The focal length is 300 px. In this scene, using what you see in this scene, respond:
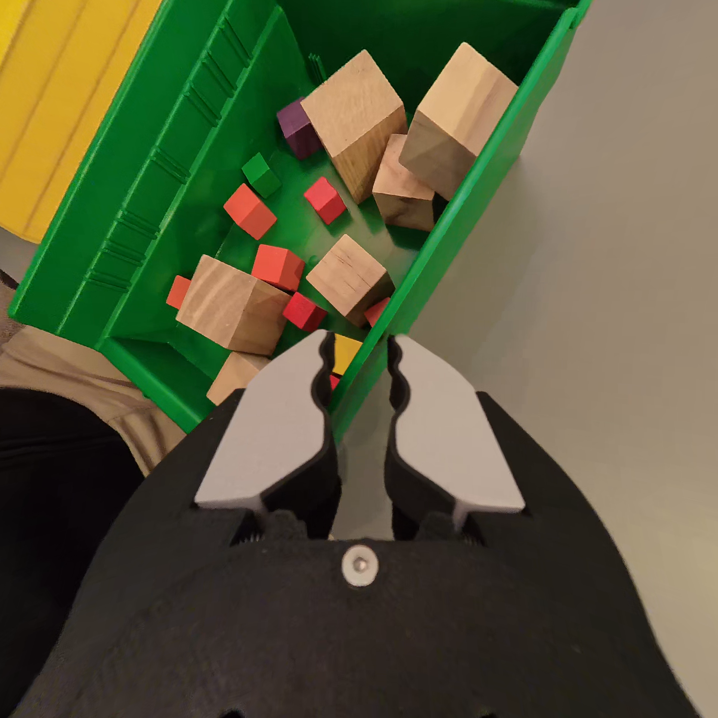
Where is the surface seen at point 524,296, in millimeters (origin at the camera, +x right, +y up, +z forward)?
(108, 41, 196)

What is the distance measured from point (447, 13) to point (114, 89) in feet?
1.070

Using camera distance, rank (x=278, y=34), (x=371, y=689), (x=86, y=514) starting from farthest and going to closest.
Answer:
(x=86, y=514) > (x=278, y=34) > (x=371, y=689)

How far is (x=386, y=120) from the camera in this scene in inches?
7.10

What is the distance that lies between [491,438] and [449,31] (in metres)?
0.212

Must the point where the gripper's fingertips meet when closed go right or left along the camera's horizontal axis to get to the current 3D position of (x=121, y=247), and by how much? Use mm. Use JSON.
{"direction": "left", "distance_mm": 164}

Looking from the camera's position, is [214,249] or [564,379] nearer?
[564,379]

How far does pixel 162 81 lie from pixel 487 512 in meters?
0.273

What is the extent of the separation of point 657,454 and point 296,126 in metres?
0.314

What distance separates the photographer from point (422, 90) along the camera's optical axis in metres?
0.198

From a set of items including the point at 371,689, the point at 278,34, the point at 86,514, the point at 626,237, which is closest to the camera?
the point at 371,689

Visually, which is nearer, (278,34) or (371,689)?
(371,689)

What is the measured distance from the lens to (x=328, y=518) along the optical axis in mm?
219

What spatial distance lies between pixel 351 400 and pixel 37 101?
0.372 meters

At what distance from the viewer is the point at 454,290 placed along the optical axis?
21.0 centimetres

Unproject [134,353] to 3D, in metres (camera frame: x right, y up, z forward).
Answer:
(-0.169, 0.004, 0.227)

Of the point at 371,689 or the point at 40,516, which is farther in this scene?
the point at 40,516

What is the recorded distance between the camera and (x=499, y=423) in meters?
0.082

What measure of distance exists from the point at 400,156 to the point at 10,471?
36.1 centimetres

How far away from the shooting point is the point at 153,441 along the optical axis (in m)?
0.319

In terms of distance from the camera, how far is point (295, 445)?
0.244 ft

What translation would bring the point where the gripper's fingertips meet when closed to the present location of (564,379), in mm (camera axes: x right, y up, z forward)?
(126, -22, 42)

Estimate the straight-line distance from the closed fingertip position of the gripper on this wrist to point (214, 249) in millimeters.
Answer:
188

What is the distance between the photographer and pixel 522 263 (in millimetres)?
198

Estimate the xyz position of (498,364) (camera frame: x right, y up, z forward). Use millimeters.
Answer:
(91, -4, 197)

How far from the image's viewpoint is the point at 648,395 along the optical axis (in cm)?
17.2

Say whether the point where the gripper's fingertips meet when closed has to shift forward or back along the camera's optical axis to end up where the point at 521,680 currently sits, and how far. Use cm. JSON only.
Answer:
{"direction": "back", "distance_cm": 10.5}
